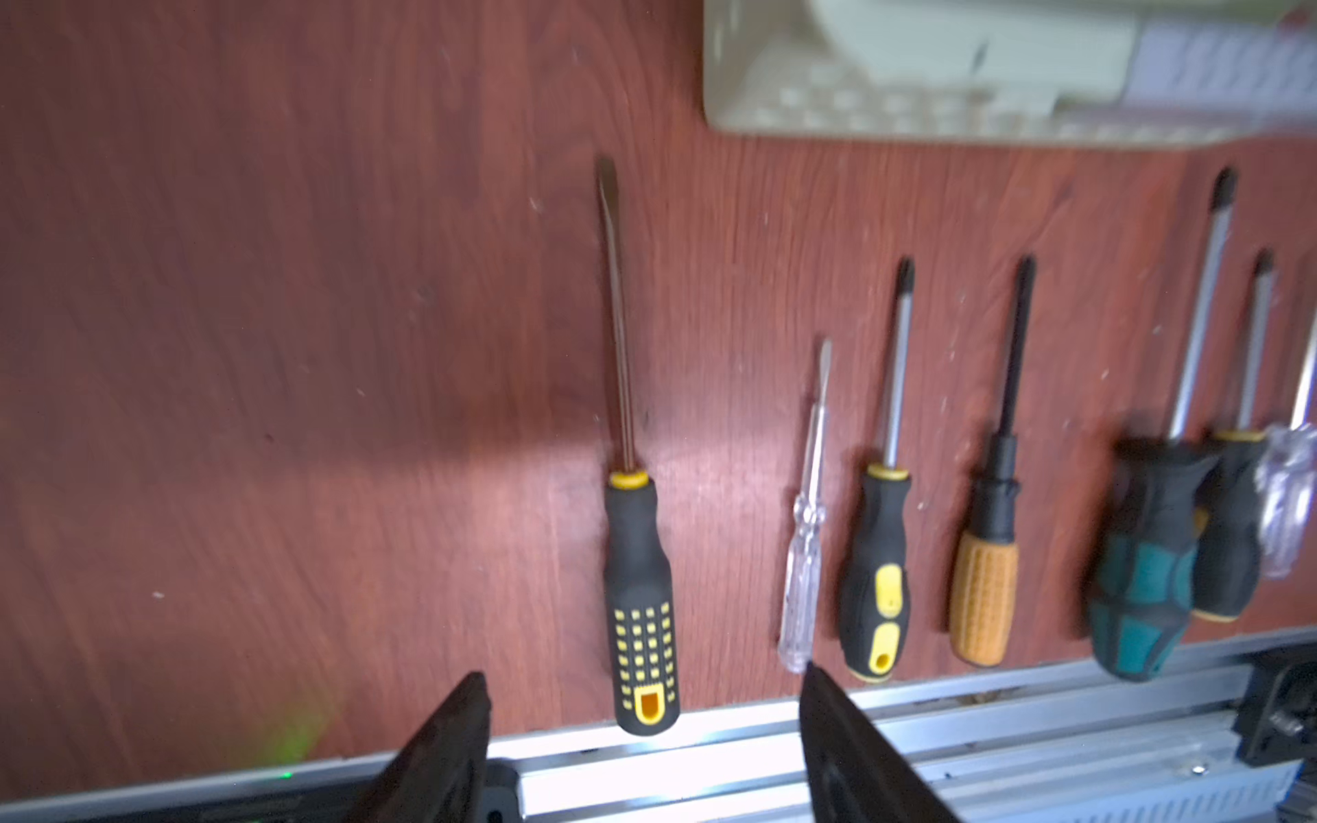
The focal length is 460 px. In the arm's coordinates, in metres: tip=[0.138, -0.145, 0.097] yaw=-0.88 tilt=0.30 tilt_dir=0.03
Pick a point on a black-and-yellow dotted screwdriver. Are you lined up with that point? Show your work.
Black-and-yellow dotted screwdriver: pixel (638, 569)
Where the gripper would land: (614, 517)
Error right in the picture ~ 0.009 m
Error up in the picture ~ -0.018 m
Picture right, in the arm's axes = (cos(yaw), sin(yaw)) = (cos(-0.88), sin(-0.88)) = (0.637, -0.771)
Picture up, in the arm's axes = (-sin(yaw), cos(yaw)) = (0.771, 0.637)
Move = error right * picture right + error up * picture up = 0.009 * (0.637, -0.771) + (-0.018) * (0.771, 0.637) = (-0.008, -0.018) m
New position = tip + move = (0.138, -0.145) + (-0.008, -0.018) = (0.130, -0.163) m
Distance to move = sqrt((-0.008)**2 + (-0.018)**2) = 0.01970 m
Lined up (within 0.02 m)? 0.01970 < 0.02, so yes
